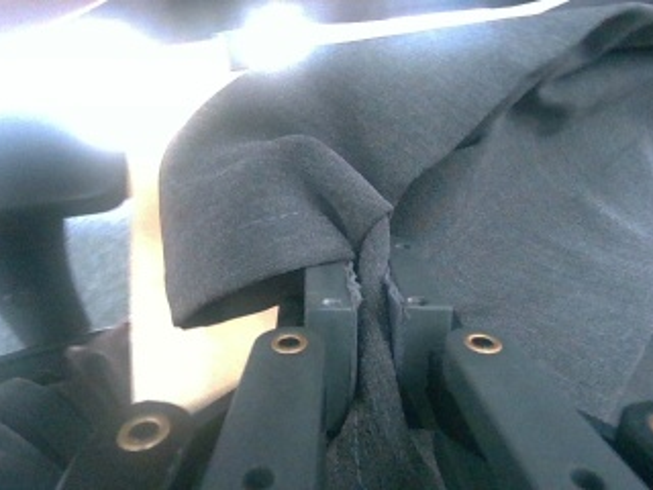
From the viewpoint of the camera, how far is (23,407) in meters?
0.254

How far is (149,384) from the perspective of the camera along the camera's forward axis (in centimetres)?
19.3

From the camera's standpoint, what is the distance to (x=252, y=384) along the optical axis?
6.4 cm

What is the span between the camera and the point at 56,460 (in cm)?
23.3

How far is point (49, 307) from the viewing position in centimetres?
34.8

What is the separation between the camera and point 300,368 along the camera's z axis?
0.221 feet

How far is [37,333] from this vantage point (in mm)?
356

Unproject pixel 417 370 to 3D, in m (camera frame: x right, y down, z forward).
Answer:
(0.017, 0.023, 0.083)

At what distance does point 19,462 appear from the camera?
0.221m

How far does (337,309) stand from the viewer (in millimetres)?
81
